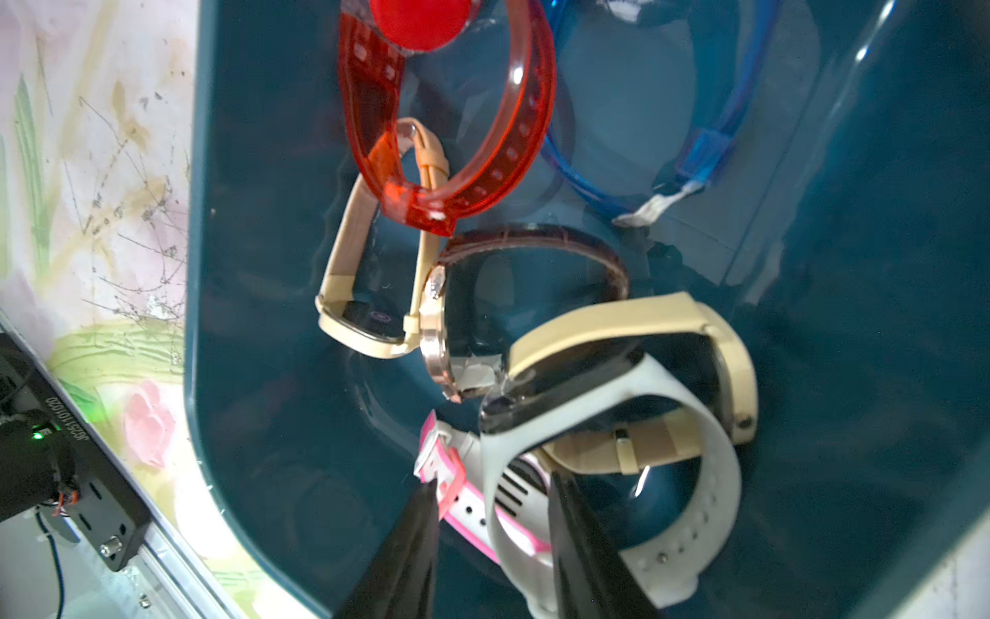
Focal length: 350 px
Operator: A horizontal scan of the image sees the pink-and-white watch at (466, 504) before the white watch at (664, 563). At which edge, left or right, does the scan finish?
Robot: right
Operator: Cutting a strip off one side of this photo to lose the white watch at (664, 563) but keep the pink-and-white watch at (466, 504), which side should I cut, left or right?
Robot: right
